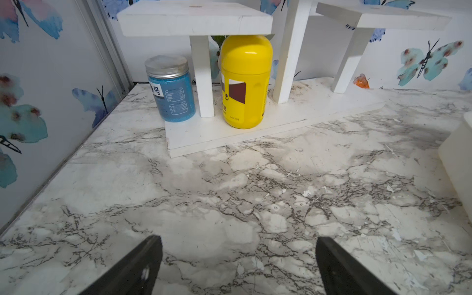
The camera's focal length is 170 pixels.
### How big is the sideways gap from the hand to the white stepped stand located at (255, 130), and which way?
Right: 3.0 cm.

### How big is the sideways gap from the hand to the blue jar, and which way?
Left: 10.1 cm.

### How big is the sideways gap from the hand to the yellow bottle, and which way?
Right: 0.9 cm.

### From the camera, how far is the white stepped stand?
27.8 cm.

### My camera shows the yellow bottle; should I move up or down in this frame to point straight at it?
Up.

### How far from the camera would you say the blue jar is?
24.4 cm.

### From the gripper's perspective, how far above or below its aim is the blue jar?
Up: 5.3 cm.

